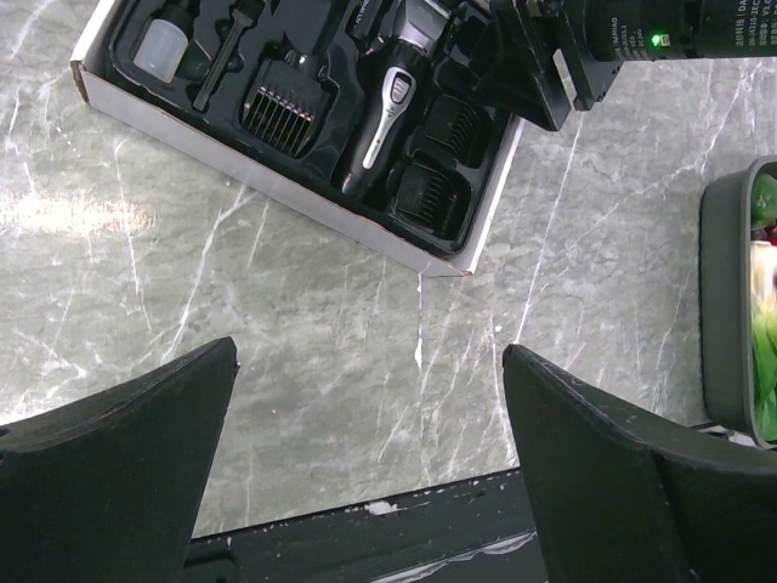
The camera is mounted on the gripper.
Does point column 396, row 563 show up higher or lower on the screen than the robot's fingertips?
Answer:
Point column 396, row 563 is lower in the photo.
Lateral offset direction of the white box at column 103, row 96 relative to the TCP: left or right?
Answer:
My answer: left.
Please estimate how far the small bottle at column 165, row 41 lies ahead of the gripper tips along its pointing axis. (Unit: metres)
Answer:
The small bottle at column 165, row 41 is 0.195m ahead.
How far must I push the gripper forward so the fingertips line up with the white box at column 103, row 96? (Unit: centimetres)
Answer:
I'd say 17.4cm.
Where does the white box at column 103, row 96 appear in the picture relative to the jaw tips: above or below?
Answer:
In the picture, the white box at column 103, row 96 is above the jaw tips.
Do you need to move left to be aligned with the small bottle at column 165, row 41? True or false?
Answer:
true
